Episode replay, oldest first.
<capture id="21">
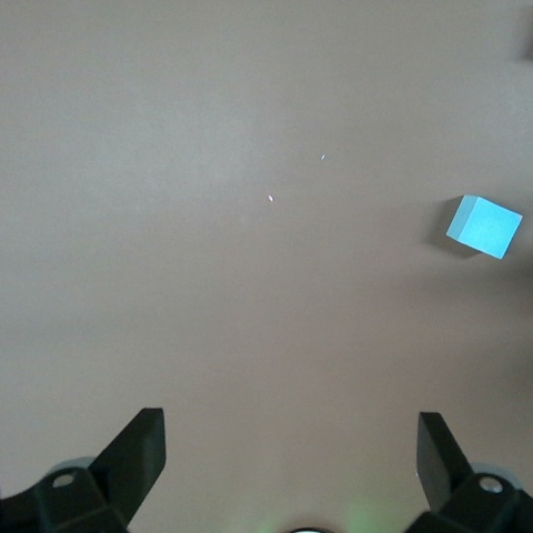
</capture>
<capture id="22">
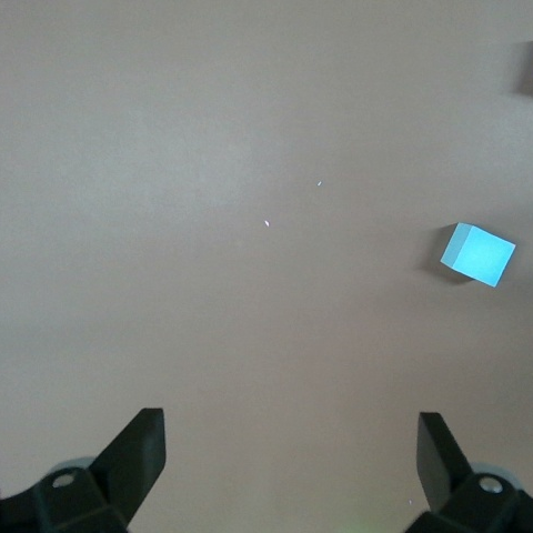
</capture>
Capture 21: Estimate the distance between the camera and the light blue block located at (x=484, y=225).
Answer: The light blue block located at (x=484, y=225) sits about 0.526 m away.
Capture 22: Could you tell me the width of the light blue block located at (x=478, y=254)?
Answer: About 0.080 m across.
